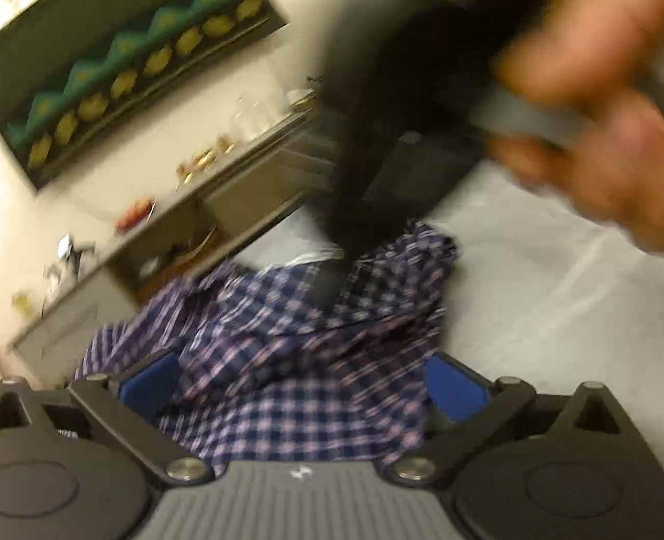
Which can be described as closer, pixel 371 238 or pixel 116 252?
pixel 371 238

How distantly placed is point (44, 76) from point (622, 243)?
1944 millimetres

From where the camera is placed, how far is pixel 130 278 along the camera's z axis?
1.438m

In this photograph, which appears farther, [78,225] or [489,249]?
[78,225]

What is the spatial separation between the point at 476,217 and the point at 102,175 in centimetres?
174.4

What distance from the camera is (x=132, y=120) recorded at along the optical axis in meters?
1.511

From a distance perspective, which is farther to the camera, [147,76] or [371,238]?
[147,76]

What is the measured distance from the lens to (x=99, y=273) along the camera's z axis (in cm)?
134.3

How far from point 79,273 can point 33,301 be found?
489 millimetres

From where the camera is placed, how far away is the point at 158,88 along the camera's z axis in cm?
145.1

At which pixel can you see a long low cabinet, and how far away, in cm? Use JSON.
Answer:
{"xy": [216, 205], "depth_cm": 149.2}

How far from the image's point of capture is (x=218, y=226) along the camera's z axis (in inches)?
60.57

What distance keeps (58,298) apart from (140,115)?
35.44 inches

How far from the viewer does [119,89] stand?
4.510 ft

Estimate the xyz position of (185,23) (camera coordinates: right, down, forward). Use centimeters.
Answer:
(-63.9, -111.0, 138.7)

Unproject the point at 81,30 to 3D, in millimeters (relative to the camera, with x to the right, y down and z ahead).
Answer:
(-1089, -1067, 1190)

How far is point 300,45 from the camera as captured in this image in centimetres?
170.1

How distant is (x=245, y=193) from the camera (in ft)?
4.944
